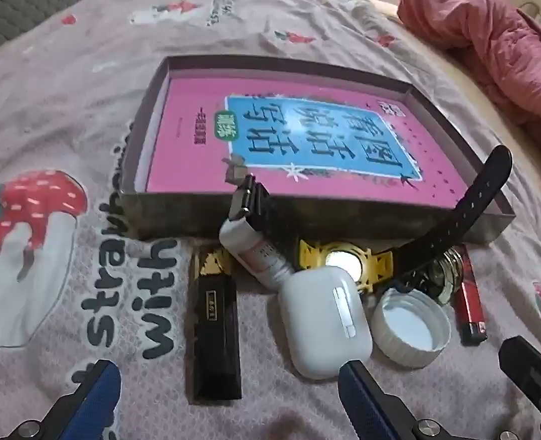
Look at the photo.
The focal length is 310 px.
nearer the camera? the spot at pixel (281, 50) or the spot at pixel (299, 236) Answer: The spot at pixel (299, 236).
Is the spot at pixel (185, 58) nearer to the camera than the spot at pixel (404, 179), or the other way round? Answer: The spot at pixel (404, 179).
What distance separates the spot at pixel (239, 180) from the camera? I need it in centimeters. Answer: About 21.4 centimetres.
